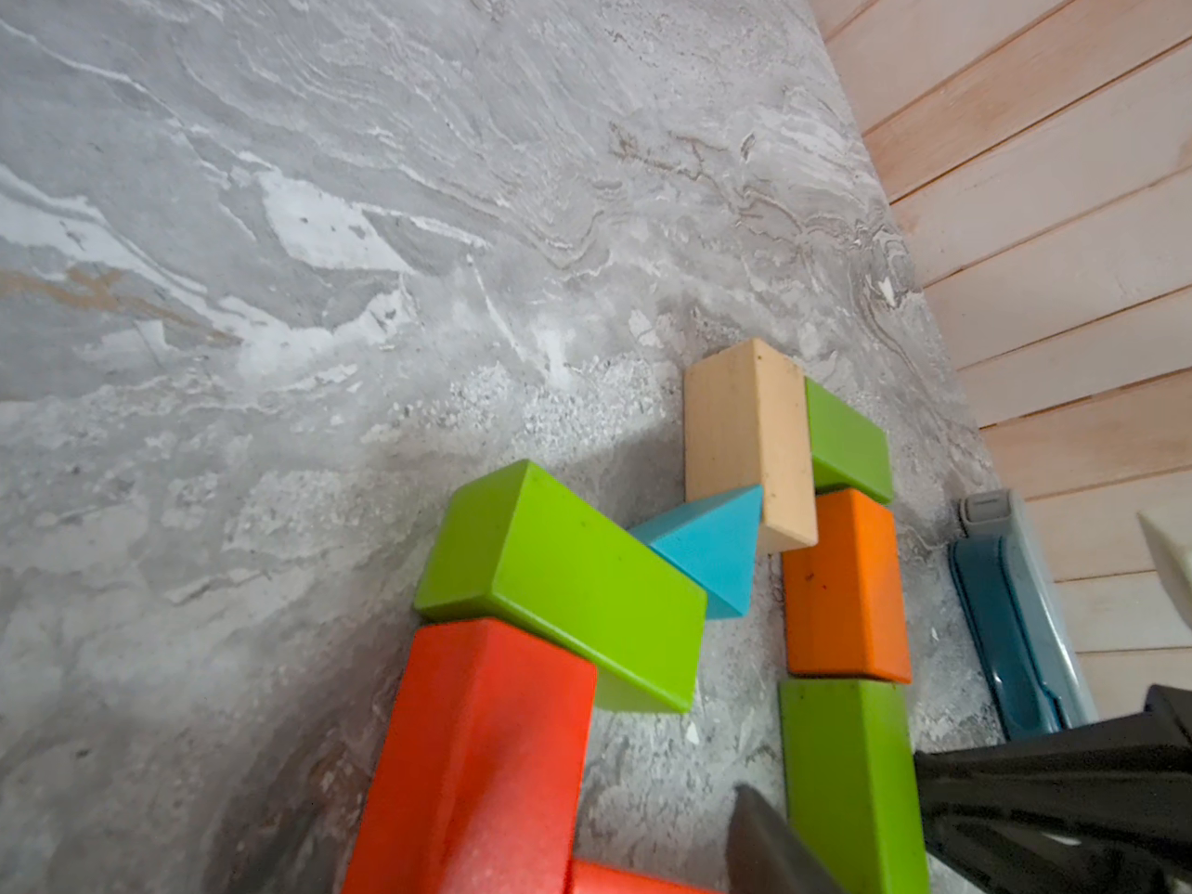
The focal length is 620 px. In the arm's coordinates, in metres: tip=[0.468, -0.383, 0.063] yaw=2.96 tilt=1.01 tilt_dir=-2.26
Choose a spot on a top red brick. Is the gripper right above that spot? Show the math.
Top red brick: at (474, 811)
Spot straight below the gripper: (499, 811)
Gap right in the picture ≈ -0.004 m
Gap up in the picture ≈ 0.000 m
Picture right, in the arm's axes = (cos(yaw), sin(yaw)) = (cos(2.96), sin(2.96)) = (-0.984, 0.181)
Picture up, in the arm's axes = (-sin(yaw), cos(yaw)) = (-0.181, -0.984)
Move = gap right × picture right + gap up × picture up = -0.004 × (-0.984, 0.181) + 0.000 × (-0.181, -0.984) = (0.004, -0.001) m
New position = tip + move = (0.468, -0.383) + (0.004, -0.001) = (0.472, -0.384) m
Length of the move = √(0.004² + (-0.001)²) = 0.004 m
Lined up (within 0.02 m)? 0.004 < 0.02, so yes
